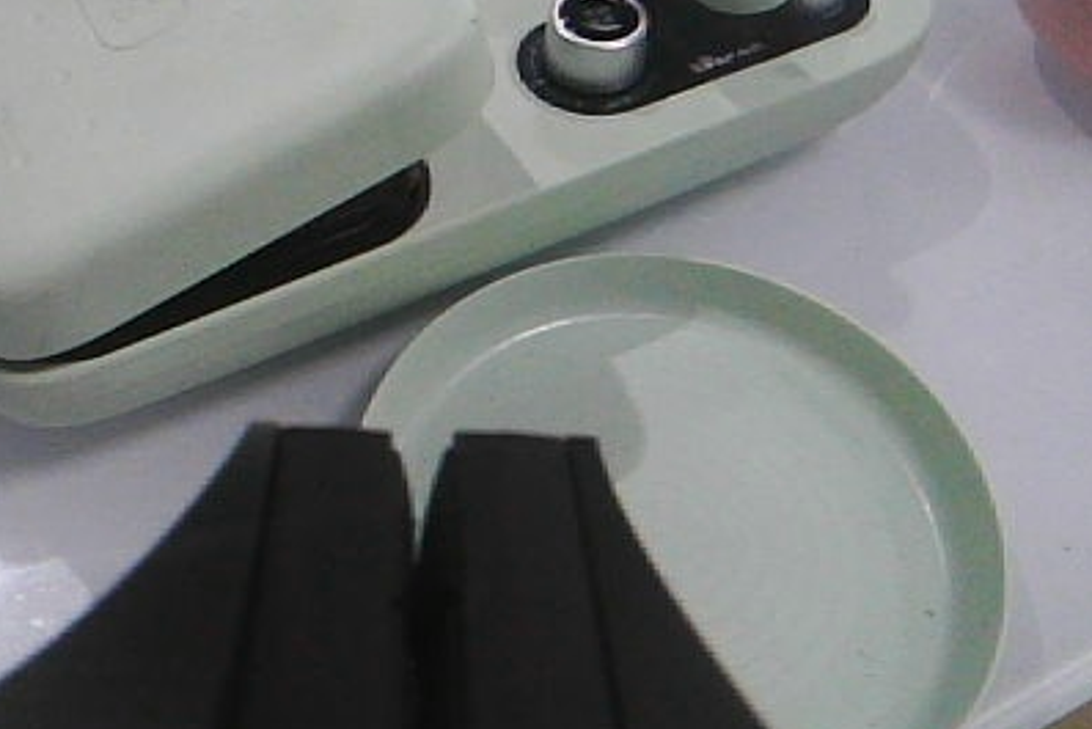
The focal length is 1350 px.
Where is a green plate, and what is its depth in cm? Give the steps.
Pixel: (804, 496)
Opposite edges: (479, 291), (989, 674)
Span in the image = √((989 − 479)² + (674 − 291)²) = 638 px
Real span ≈ 17.9 cm
Distance = focal length × real span / span in the image = 1350 × 17.9 / 638 = 37.9 cm
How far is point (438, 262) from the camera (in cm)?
41.4
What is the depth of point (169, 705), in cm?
7.5
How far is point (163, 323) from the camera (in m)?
0.377
